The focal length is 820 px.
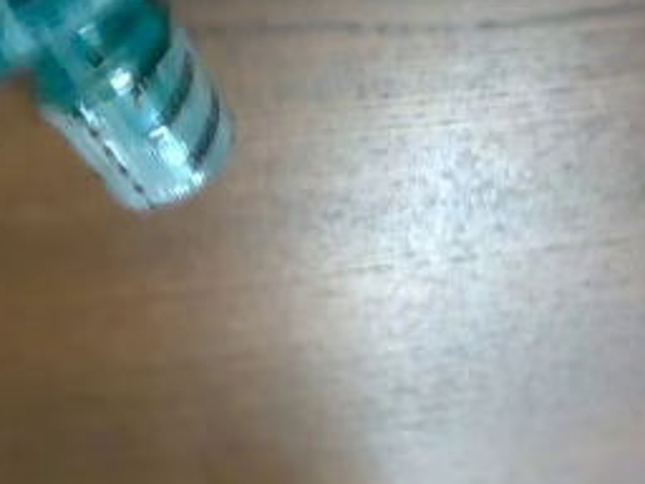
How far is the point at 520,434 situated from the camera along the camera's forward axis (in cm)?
30.7

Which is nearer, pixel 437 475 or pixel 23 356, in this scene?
pixel 23 356

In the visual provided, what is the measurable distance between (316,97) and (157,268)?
0.203 feet

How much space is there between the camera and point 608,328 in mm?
285

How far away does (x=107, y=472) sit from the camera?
25.8cm

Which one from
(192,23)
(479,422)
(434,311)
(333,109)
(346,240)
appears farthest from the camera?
(479,422)

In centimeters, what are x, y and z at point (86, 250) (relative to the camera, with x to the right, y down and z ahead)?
(-6.1, 0.2, 20.6)

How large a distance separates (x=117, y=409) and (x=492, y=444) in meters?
0.140

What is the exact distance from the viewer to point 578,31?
212mm

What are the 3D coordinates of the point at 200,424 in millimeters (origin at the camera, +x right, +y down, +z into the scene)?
(-39, 58, 257)

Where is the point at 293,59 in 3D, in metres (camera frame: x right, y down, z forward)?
(-0.007, -0.043, 0.192)

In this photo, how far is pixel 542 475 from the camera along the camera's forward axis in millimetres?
327

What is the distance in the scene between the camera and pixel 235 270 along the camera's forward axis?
8.83 inches

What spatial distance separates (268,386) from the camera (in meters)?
0.256

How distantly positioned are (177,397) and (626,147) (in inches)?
5.82

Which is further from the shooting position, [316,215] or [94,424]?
[94,424]

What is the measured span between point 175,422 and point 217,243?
69 millimetres

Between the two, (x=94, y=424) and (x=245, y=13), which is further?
(x=94, y=424)

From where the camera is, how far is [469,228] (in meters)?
0.240

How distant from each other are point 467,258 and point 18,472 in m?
0.152

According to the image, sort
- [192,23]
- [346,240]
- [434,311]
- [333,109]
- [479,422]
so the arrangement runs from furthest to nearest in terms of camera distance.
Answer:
[479,422], [434,311], [346,240], [333,109], [192,23]

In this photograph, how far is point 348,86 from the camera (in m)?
0.201

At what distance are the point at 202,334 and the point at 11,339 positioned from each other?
54 millimetres
